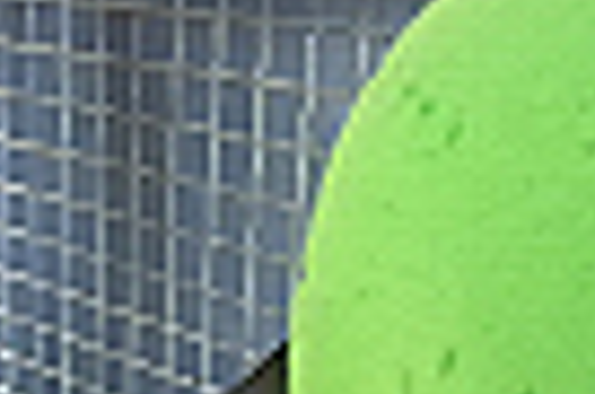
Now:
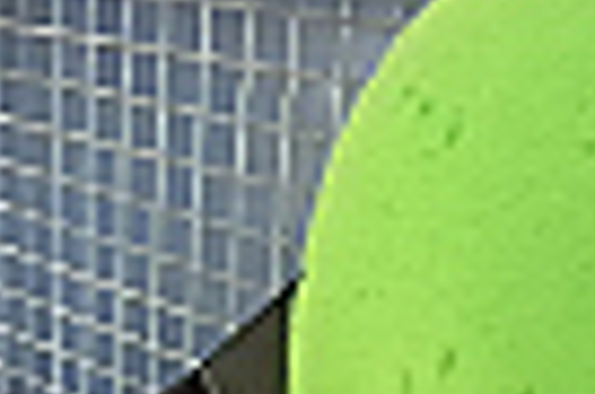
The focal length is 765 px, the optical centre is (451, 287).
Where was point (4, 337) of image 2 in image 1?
[10, 363]
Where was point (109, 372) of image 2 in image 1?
out of view
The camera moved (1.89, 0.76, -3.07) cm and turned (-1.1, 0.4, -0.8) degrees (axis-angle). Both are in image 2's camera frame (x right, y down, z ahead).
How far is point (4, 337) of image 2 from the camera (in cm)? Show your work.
Same point in image 1: (10, 363)
Lens distortion: small
Corrected for the turn = (10, 363) rotated by (1.1, -0.4, 0.8) degrees = (3, 342)
Parallax in y = 342 - 337 = 5 px, too small to triangulate
Estimated depth ≈ 97.5 cm
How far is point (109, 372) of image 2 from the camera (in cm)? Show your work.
Same point in image 1: out of view, so can't triangulate
Estimated depth ≈ 88.7 cm
